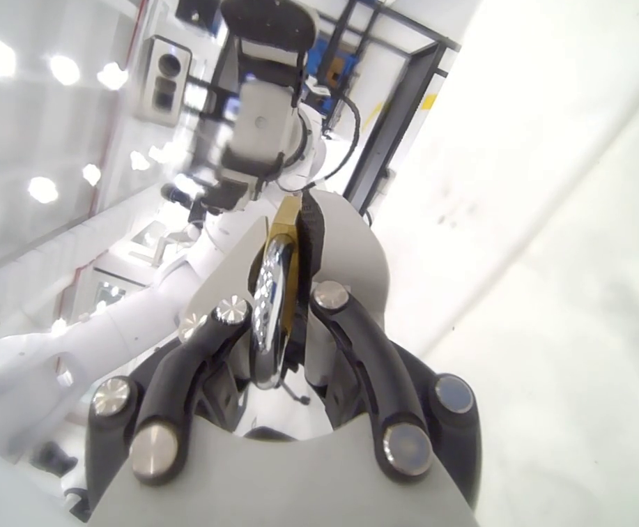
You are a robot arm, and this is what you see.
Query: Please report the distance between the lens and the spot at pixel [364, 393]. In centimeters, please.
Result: Depth: 7.6 centimeters.
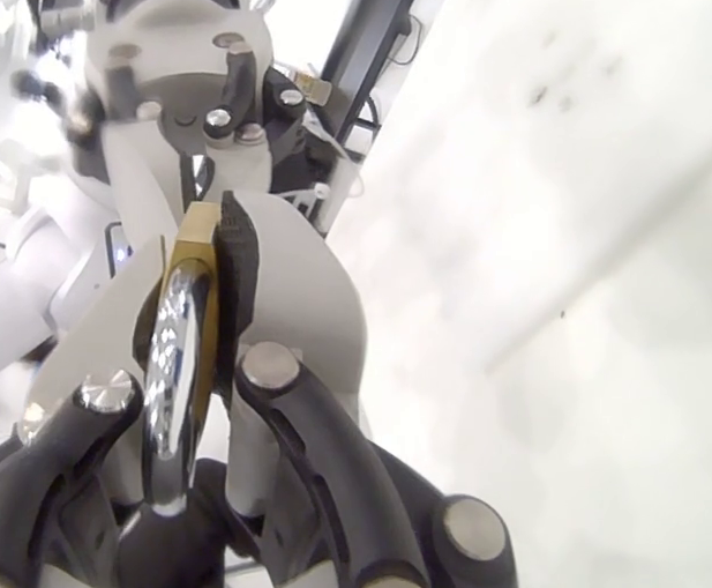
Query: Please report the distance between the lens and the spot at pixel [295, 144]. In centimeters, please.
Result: Depth: 20.1 centimeters.
